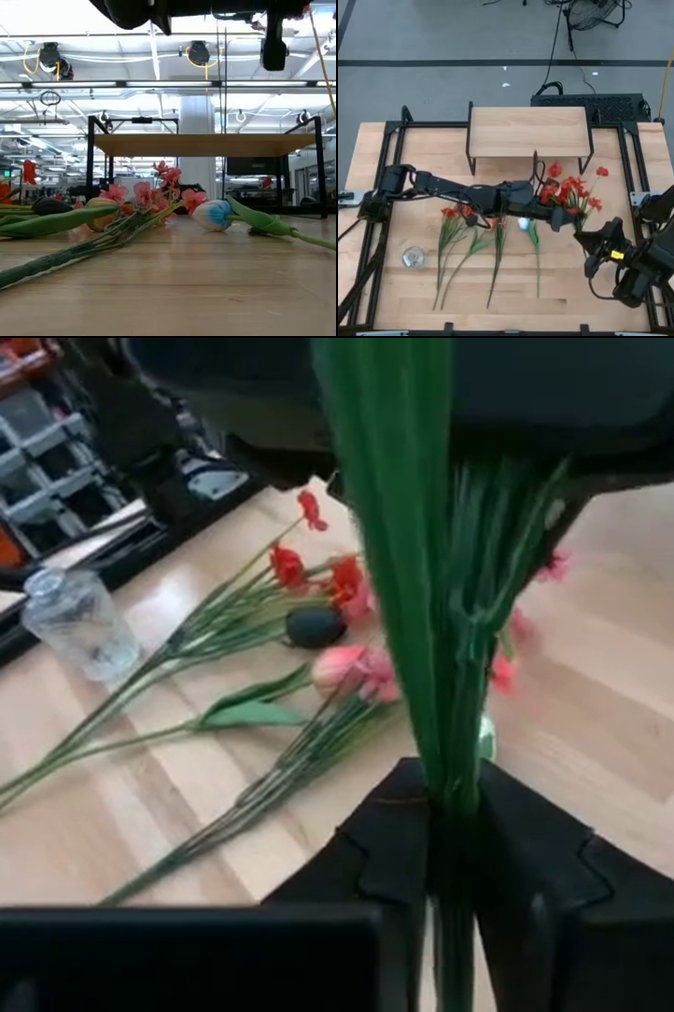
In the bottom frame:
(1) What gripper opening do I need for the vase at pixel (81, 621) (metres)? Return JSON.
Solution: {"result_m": 0.07}
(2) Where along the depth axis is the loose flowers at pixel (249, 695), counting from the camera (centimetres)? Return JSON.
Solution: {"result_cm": 45}
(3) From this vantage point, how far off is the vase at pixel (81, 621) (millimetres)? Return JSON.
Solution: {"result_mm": 507}
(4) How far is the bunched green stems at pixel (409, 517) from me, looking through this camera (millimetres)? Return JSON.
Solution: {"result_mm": 73}
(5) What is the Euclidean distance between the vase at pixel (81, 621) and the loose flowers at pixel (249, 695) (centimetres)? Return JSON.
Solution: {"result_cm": 17}
